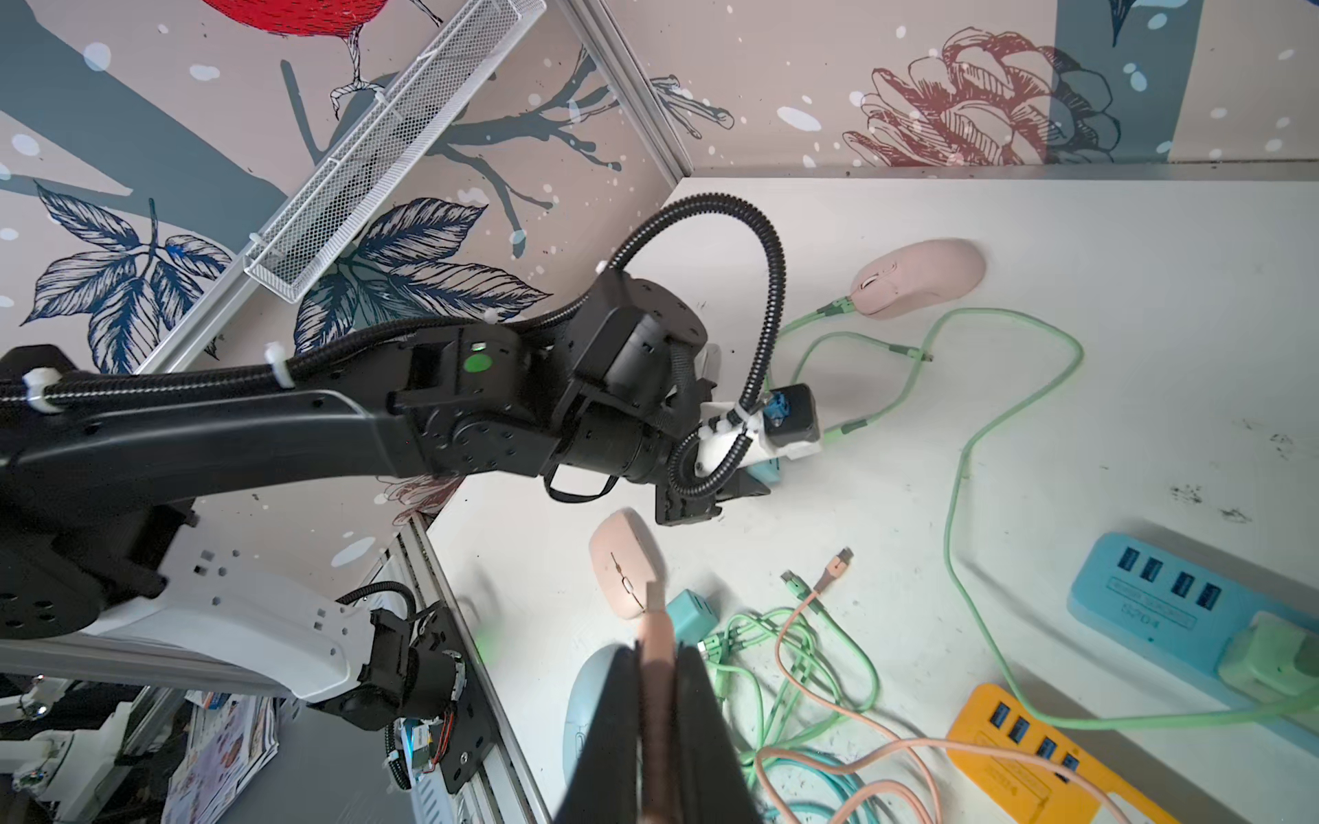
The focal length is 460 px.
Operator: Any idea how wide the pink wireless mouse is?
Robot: Roughly 5.5 cm.
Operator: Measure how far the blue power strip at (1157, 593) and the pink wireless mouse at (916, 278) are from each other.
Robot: Roughly 26.9 cm.
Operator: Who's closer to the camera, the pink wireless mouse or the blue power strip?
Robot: The blue power strip.
